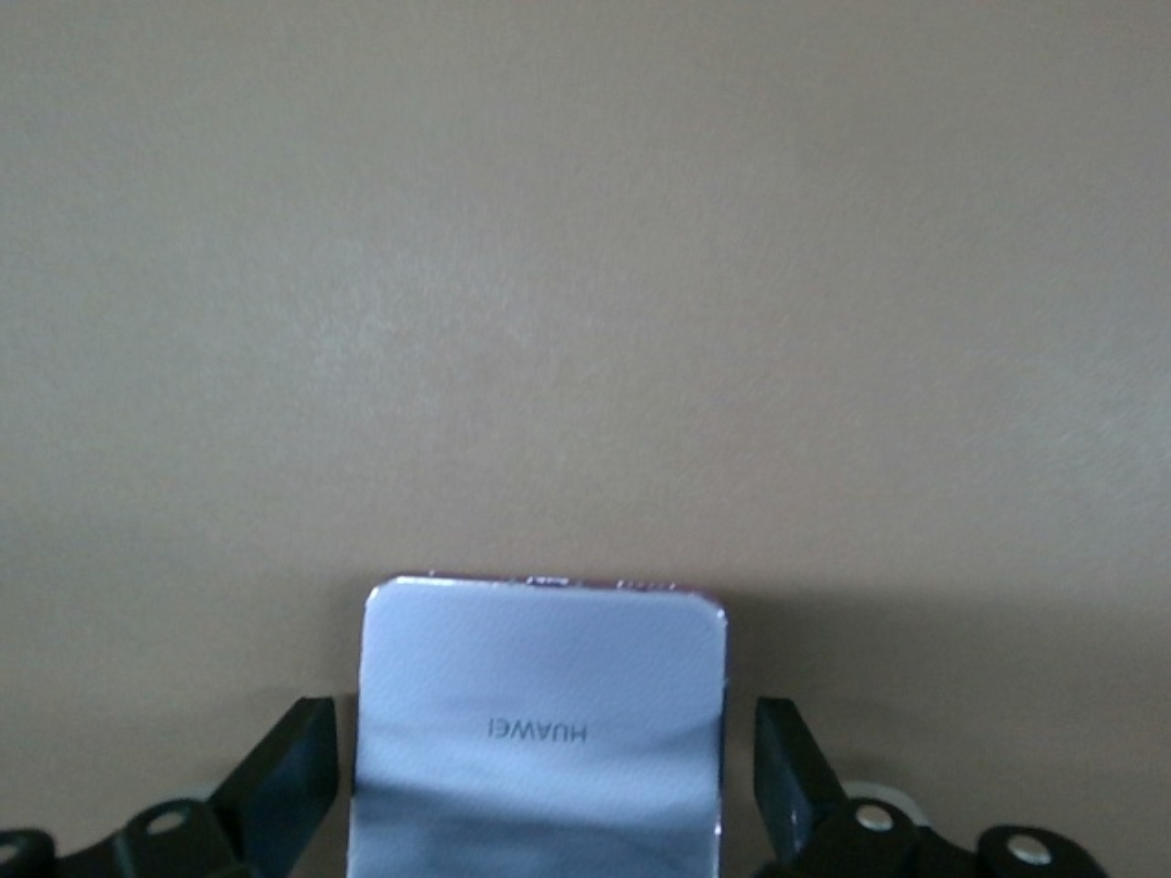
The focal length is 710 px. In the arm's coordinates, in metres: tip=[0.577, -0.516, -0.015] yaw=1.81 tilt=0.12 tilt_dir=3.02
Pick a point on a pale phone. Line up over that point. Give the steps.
Pale phone: at (535, 741)
Where the gripper would land: (546, 715)
Gap right in the image ≈ -0.001 m
Gap up in the image ≈ 0.005 m (measured parallel to the ground, though from here the point appears below the landing spot)
Image right, in the arm's axes = (cos(yaw), sin(yaw)) = (cos(1.81), sin(1.81)) = (-0.237, 0.972)
Image up, in the arm's axes = (-sin(yaw), cos(yaw)) = (-0.972, -0.237)
Move = gap right × image right + gap up × image up = -0.001 × (-0.237, 0.972) + 0.005 × (-0.972, -0.237) = (-0.005, -0.002) m
Target = tip + move = (0.577, -0.516) + (-0.005, -0.002) = (0.572, -0.518) m
Length of the move = √((-0.005)² + (-0.002)²) = 0.005 m
Lined up before the move (within 0.02 m)? 0.005 < 0.02, so yes
